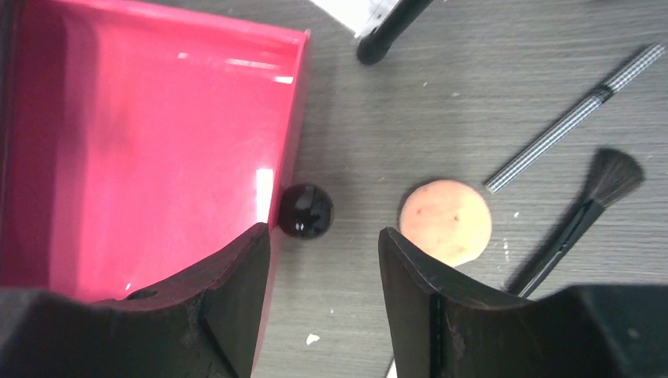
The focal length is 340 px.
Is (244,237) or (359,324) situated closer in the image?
(244,237)

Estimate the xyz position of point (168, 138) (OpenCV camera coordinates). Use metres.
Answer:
(-0.097, -0.033, 0.204)

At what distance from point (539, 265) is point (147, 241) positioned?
25.2 cm

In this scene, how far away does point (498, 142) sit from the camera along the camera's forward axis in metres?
0.23

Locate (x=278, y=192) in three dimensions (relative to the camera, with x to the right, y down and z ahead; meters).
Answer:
(-0.026, 0.000, 0.171)

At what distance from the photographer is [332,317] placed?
253 mm

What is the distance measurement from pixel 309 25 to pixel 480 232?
0.610 feet

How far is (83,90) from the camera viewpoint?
19.7cm

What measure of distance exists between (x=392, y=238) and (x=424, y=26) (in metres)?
0.17

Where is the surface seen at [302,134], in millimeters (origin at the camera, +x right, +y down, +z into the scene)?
(-20, -43, 249)

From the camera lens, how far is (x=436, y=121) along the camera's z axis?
23.4cm

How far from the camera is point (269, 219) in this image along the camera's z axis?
16.5cm

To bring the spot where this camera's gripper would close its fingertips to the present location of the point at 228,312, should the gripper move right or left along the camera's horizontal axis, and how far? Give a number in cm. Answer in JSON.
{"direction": "left", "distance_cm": 2.3}

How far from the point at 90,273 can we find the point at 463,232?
0.787ft

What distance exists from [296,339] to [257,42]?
8.12 inches

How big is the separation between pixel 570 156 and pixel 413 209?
0.11 meters

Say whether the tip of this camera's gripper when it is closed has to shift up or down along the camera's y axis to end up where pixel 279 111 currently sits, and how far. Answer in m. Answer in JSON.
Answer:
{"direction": "up", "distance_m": 0.066}

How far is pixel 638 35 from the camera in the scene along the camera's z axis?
0.21 metres

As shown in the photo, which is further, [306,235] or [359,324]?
[359,324]

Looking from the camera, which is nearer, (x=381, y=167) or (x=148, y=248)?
(x=148, y=248)

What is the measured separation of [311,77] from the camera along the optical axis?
245 mm

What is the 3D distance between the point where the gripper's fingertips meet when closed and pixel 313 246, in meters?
0.10

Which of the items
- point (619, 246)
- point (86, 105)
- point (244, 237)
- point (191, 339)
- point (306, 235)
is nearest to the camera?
point (191, 339)

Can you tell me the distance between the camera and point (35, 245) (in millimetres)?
196

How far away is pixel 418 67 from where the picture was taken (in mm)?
234

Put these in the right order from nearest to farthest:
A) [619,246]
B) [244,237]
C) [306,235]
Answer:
[244,237] < [306,235] < [619,246]

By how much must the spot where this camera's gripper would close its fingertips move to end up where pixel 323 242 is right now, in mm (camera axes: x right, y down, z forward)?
(-2, 18, 101)
